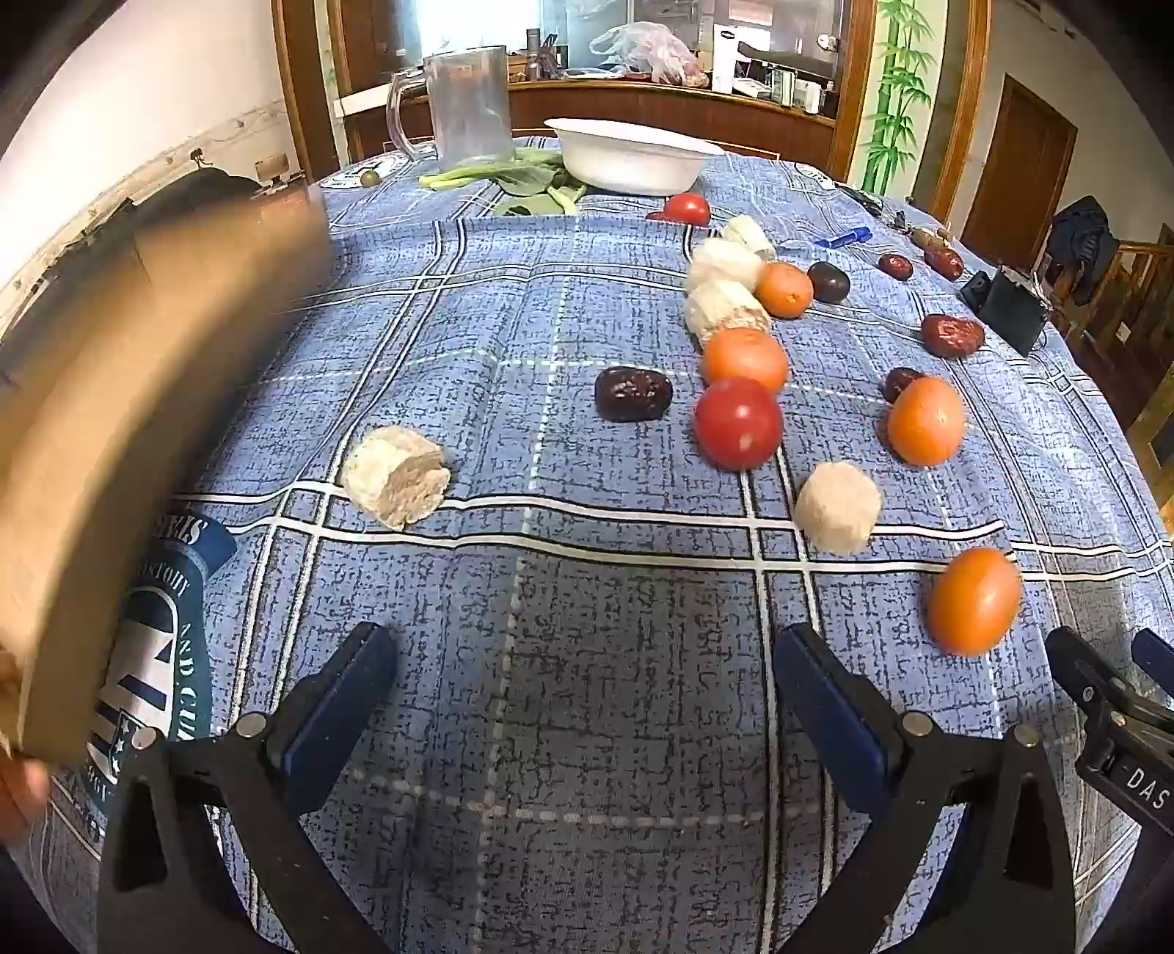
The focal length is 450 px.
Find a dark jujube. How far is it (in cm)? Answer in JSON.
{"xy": [633, 395], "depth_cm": 15.0}
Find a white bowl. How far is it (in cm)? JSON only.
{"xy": [632, 156], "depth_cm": 26.4}
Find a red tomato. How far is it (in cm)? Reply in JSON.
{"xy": [738, 424], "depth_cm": 12.7}
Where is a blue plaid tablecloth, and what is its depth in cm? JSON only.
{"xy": [588, 573], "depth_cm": 12.4}
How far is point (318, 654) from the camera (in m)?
0.11
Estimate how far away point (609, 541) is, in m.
0.13
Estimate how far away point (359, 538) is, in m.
0.13
